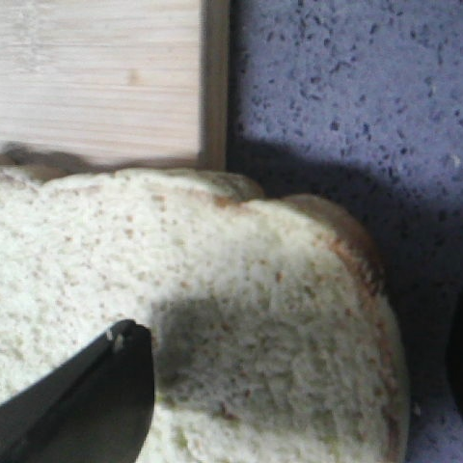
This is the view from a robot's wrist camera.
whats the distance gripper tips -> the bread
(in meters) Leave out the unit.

0.018

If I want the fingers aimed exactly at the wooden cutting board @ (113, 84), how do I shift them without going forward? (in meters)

0.056 left and 0.059 up

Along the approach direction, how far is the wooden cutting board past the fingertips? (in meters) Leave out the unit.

0.050

